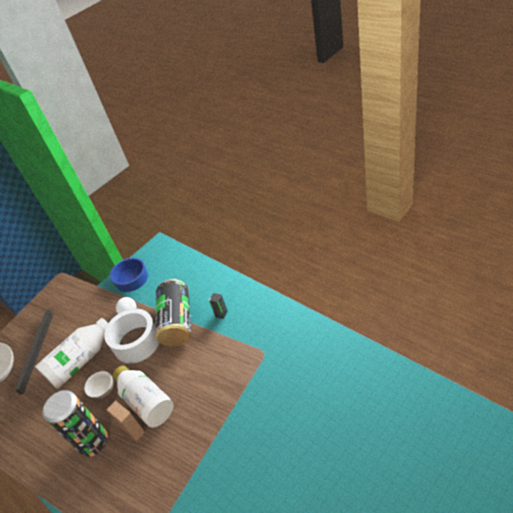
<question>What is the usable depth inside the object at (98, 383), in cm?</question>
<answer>1.4</answer>
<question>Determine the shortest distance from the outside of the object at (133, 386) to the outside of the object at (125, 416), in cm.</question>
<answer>0.9</answer>
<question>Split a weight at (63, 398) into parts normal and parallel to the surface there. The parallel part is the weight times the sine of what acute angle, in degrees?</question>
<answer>0</answer>
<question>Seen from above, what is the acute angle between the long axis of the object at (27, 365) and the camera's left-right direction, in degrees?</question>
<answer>88</answer>
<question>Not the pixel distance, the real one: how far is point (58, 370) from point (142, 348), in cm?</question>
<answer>15.6</answer>
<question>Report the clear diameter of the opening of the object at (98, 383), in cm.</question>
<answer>4.8</answer>
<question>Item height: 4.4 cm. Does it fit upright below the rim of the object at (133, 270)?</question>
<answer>No</answer>
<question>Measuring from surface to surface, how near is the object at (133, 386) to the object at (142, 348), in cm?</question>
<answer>2.7</answer>
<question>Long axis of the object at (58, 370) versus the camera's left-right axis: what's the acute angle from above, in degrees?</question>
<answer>50</answer>
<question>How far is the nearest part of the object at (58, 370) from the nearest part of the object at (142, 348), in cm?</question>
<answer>0.6</answer>
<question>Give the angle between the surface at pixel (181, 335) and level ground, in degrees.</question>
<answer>90</answer>
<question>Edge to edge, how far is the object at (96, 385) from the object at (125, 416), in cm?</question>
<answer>7.2</answer>
